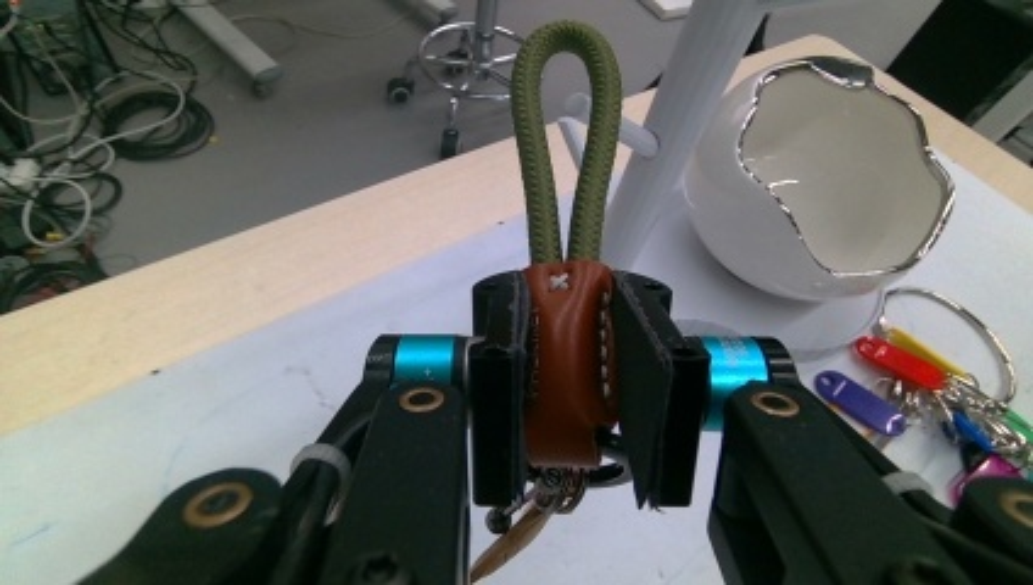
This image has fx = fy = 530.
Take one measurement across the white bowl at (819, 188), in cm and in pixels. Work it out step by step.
Actual size ≈ 13.3 cm
Edges: (730, 270), (899, 101)
Apparent size = sqrt((899 - 730)^2 + (270 - 101)^2) = 239 px
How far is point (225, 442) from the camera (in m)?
0.236
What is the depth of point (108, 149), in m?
1.144
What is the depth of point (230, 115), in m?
1.269
